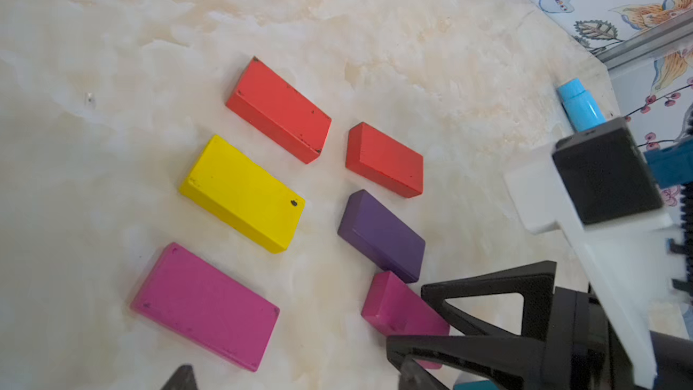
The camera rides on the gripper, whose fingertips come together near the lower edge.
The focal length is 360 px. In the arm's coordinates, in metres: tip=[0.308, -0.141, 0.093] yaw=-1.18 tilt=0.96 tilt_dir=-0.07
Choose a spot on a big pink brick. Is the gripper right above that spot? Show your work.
Big pink brick: at (205, 305)
Spot straight below the gripper: (198, 361)
Gap right in the image: about -0.004 m
Gap up in the image: about 0.022 m
Image right, in the arm's axes = (cos(yaw), sin(yaw)) = (cos(-1.18), sin(-1.18)) = (0.381, -0.925)
Image up, in the arm's axes = (-sin(yaw), cos(yaw)) = (0.925, 0.381)
Move = gap right * image right + gap up * image up = -0.004 * (0.381, -0.925) + 0.022 * (0.925, 0.381) = (0.019, 0.012) m
Goal = tip + move = (0.308, -0.141) + (0.019, 0.012) = (0.327, -0.129) m
Distance to move = sqrt(0.019^2 + 0.012^2) = 0.022 m
Lined up (within 0.02 m)? 0.022 >= 0.02, so no
